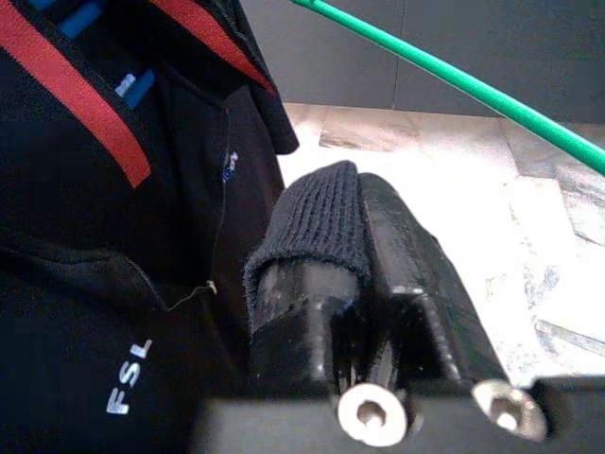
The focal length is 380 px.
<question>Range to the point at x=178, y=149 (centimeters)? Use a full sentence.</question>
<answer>Along the camera's viewing axis, the point at x=178, y=149 is 21.6 centimetres out.</answer>
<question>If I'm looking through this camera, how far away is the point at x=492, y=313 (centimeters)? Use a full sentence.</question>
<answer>The z-distance from the camera to the point at x=492, y=313 is 83.4 centimetres.</answer>
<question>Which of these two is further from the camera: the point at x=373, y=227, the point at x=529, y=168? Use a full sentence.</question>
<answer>Checking the point at x=373, y=227 against the point at x=529, y=168, the farther from the camera turns out to be the point at x=529, y=168.</answer>
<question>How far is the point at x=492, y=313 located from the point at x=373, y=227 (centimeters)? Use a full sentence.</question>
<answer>From the point at x=492, y=313 to the point at x=373, y=227 it is 89.1 centimetres.</answer>
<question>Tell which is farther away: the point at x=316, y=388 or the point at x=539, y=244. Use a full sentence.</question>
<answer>Of the pair the point at x=316, y=388 and the point at x=539, y=244, the one farther out is the point at x=539, y=244.</answer>
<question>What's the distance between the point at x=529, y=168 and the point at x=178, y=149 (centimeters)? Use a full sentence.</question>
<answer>The distance from the point at x=529, y=168 to the point at x=178, y=149 is 113.0 centimetres.</answer>
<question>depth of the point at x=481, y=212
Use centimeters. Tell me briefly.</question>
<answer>The scene depth at the point at x=481, y=212 is 100.7 centimetres.</answer>
